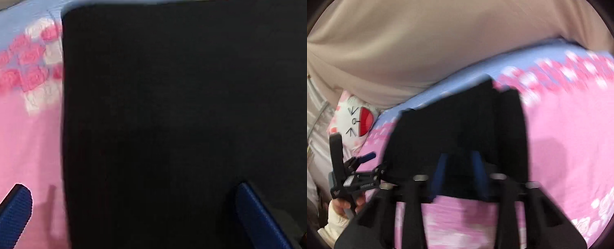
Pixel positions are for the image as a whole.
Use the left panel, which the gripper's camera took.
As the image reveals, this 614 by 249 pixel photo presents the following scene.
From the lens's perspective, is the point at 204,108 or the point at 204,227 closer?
the point at 204,227

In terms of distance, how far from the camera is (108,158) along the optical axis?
5.50 inches

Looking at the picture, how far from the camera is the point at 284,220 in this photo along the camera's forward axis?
0.274 feet

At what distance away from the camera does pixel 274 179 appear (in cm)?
13.0

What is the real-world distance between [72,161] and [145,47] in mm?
95

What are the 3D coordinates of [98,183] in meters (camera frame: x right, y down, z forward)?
(-0.030, 0.032, 0.133)

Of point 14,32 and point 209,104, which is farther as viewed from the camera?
point 14,32

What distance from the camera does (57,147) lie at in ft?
0.534

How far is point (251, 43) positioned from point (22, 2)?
12.26 inches

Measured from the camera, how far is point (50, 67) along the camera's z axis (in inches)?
8.31

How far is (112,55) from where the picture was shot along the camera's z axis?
0.569 ft

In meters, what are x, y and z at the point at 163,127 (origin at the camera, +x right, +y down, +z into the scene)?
(0.006, 0.002, 0.147)

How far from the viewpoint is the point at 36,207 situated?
0.139 meters

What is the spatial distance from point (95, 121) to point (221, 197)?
3.40 inches

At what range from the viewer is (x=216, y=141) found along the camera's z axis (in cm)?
14.3

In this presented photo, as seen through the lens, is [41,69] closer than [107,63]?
No

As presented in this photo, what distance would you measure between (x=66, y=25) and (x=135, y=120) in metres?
0.111
